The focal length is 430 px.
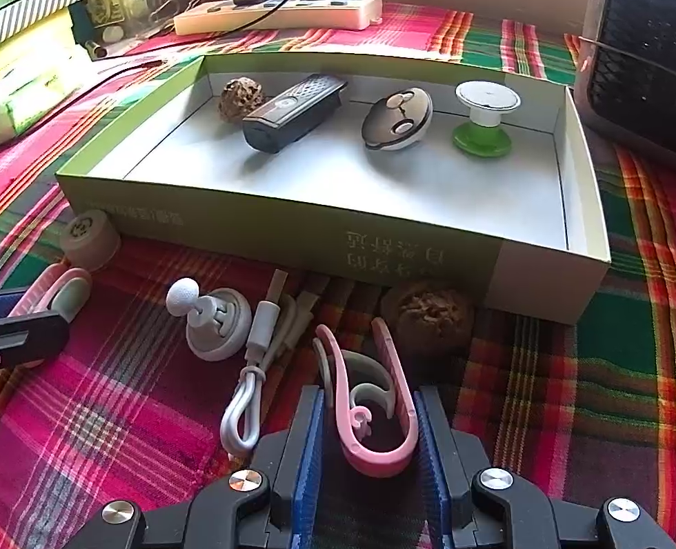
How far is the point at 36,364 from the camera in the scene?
145mm

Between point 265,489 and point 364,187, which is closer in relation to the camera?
point 265,489

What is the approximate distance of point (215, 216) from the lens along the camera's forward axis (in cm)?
15.7

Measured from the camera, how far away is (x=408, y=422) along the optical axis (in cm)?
10.7

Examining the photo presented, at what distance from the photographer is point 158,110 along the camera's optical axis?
23.6 cm

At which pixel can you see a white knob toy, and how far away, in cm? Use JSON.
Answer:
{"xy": [213, 322], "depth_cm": 13.1}

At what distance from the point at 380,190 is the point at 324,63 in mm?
108

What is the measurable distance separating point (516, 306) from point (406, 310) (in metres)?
0.046

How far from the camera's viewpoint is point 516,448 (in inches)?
4.49

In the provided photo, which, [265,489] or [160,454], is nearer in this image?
[265,489]

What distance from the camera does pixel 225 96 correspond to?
0.235 metres

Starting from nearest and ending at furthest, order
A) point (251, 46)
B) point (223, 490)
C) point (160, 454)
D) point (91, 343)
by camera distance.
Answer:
1. point (223, 490)
2. point (160, 454)
3. point (91, 343)
4. point (251, 46)

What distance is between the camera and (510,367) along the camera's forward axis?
133 mm

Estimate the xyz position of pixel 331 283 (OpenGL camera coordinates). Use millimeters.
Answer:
(-3, -3, -162)

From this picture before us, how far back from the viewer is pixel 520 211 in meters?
0.182

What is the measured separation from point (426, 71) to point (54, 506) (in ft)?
0.911

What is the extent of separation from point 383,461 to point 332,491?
23mm

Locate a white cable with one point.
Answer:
[250,381]

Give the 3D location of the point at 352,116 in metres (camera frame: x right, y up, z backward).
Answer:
(0.008, 0.096, -0.245)
